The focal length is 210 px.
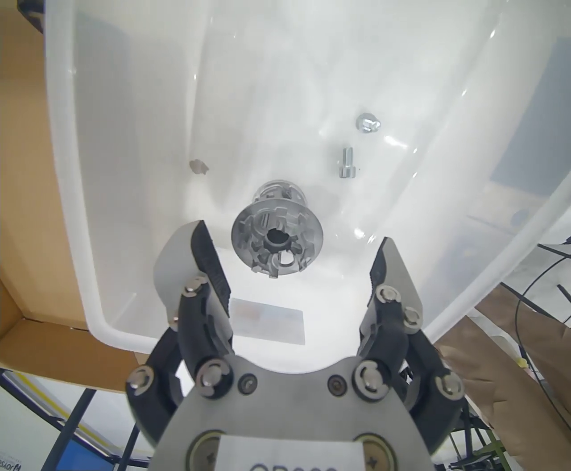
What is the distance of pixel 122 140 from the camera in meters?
0.109

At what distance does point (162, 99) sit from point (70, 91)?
0.229ft

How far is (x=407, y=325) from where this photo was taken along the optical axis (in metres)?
0.080

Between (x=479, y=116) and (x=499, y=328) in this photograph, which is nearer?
(x=479, y=116)

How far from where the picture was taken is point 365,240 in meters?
0.207

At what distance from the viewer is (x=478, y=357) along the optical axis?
2.366 ft

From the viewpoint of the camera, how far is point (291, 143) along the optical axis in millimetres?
161

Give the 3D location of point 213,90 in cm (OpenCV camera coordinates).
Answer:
(-4.6, -9.9, 14.1)

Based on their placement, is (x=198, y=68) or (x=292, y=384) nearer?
(x=292, y=384)

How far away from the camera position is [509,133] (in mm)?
150

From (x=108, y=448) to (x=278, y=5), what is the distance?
400.8cm

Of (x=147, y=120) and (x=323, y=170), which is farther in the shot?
(x=323, y=170)

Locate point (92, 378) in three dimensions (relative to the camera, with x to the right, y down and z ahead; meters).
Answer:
(-0.208, 0.155, 0.216)

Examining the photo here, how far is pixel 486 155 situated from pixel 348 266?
0.149 meters

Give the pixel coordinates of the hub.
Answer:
(277,243)

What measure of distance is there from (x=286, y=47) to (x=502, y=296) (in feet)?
3.754

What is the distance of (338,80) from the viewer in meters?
0.140

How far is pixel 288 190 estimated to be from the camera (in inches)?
6.49
